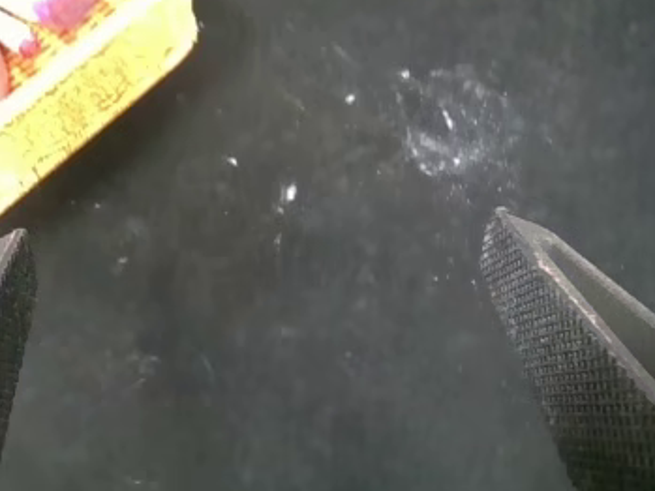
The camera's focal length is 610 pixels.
If you stretched a string from pixel column 179, row 396 straight to pixel column 109, row 416, how long would it be, in mm? Leave out the unit.
34
If you stretched a string from pixel column 477, row 188 straight to pixel column 122, row 285, how long would it be, in mm? Leave out the unit.
197
If you stretched a string from pixel column 622, row 272 straight to pixel column 631, row 133, how long would it be, in mm? Leave out the unit.
84
How far does the camera sit from pixel column 179, row 396, in mm? Leave out the unit.
282
